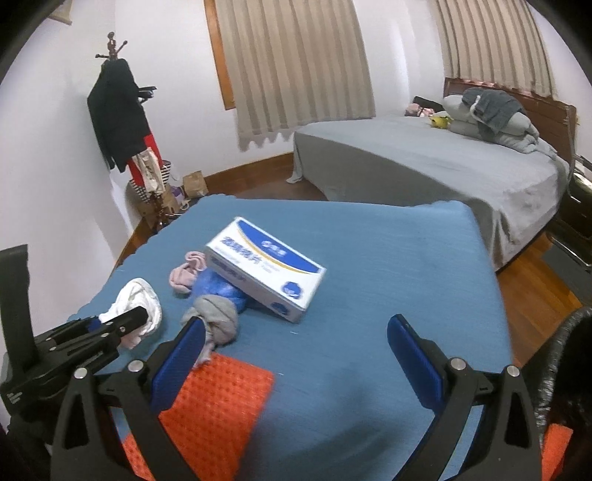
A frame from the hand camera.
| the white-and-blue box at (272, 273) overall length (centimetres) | 10 |
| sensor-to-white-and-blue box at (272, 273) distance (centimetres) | 20 |
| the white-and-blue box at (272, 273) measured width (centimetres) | 6 |
